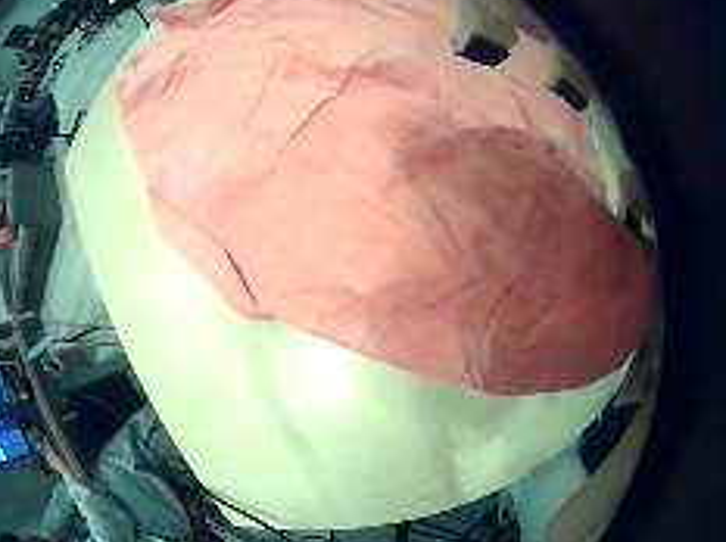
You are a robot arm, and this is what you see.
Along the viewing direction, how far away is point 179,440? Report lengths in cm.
approximately 18.3 cm
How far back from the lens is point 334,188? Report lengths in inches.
approximately 6.5 in
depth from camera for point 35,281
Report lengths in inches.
approximately 38.8 in
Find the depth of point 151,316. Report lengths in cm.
approximately 18.1 cm
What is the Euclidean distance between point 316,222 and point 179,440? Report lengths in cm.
approximately 31.8 cm
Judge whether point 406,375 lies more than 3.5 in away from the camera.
yes
